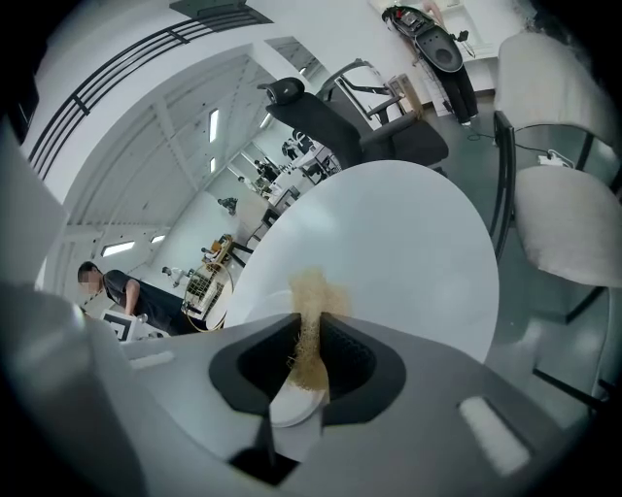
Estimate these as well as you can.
**Question:** Kindly provide the distance between the surface at (241, 117) and the surface at (312, 162). Give it in feet.
**Answer:** 9.0 ft

**Question:** How far is the surface at (224, 138) from where the picture was taken? Give it in feet.
**Answer:** 9.4 ft

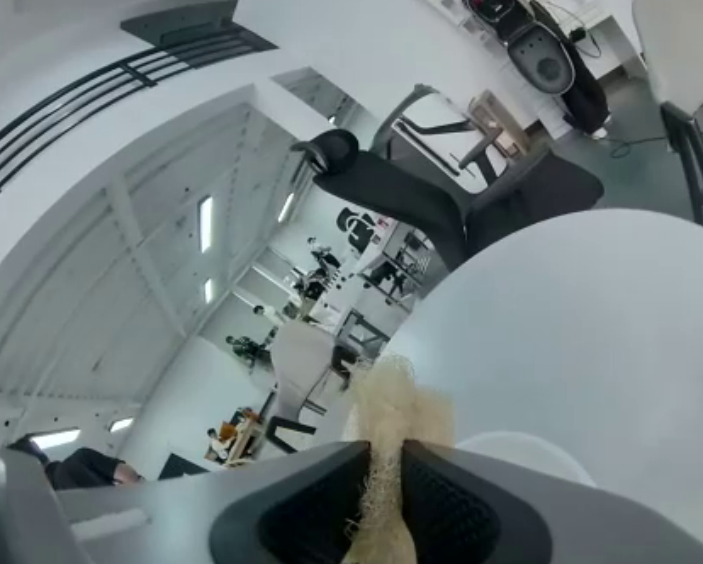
**Question:** Kindly provide the distance between the surface at (221, 199) and the surface at (564, 133). Give it in feet.
**Answer:** 11.5 ft

**Question:** How far is the surface at (581, 299) from where the picture was taken? Give it in feet.
**Answer:** 0.6 ft

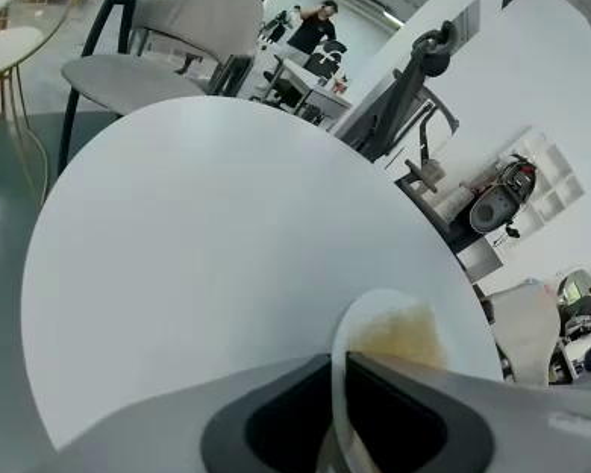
**Question:** Kindly provide the distance between the surface at (487, 150) and the surface at (485, 173). Give it in feet.
**Answer:** 0.8 ft

**Question:** How far is the surface at (461, 246) from where the picture was taken? Give it in feet.
**Answer:** 5.4 ft

